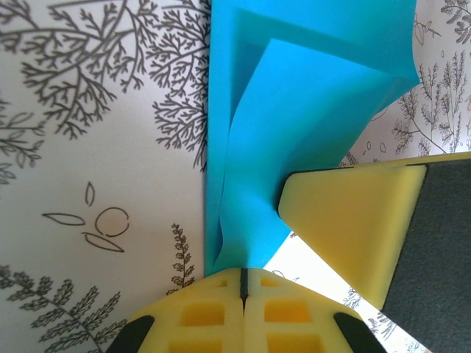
| hand-frame displacement to the sheet @ (294, 109) | 0.02 m right, 0.05 m up, 0.02 m forward |
